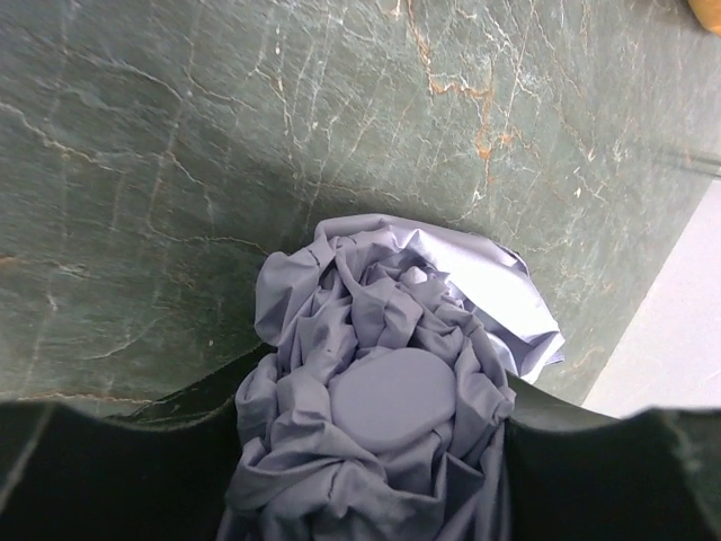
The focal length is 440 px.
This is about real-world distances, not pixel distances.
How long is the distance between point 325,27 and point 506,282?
10.2cm

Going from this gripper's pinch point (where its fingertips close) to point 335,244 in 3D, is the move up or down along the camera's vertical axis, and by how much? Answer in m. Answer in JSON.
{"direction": "up", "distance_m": 0.027}

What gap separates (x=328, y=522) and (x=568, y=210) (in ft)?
0.885

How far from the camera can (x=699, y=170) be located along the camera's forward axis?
578mm

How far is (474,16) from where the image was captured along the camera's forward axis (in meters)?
0.151

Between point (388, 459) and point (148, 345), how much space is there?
0.232ft

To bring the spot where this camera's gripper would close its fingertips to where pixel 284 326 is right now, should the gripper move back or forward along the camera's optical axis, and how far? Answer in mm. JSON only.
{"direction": "back", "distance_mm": 41}

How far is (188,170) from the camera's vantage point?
0.103 m

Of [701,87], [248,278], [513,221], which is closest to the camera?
[248,278]

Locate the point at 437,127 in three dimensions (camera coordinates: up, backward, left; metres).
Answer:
(0.053, -0.161, -0.026)

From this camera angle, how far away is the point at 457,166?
0.180 meters

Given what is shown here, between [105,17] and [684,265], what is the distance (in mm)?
839

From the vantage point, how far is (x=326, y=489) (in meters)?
0.075

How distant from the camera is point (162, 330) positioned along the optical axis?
0.378 ft

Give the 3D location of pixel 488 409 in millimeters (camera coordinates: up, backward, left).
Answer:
(-24, -77, -21)

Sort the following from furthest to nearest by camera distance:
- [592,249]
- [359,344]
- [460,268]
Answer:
1. [592,249]
2. [460,268]
3. [359,344]

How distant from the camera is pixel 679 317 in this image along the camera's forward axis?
2.244 feet

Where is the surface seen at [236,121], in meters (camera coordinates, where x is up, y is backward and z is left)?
(0.036, -0.106, 0.032)

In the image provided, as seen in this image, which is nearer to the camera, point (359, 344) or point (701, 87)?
point (359, 344)

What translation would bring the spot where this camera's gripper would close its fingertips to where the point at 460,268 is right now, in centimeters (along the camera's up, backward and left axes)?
(2.1, -0.3, -3.4)

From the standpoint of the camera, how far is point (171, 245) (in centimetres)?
10.8

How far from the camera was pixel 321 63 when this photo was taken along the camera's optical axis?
11.7cm

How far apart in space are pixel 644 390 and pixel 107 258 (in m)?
0.774

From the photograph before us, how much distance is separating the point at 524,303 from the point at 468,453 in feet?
0.306

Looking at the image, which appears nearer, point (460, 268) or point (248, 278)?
point (248, 278)

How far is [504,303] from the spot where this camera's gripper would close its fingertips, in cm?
5.6

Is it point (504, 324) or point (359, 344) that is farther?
point (504, 324)
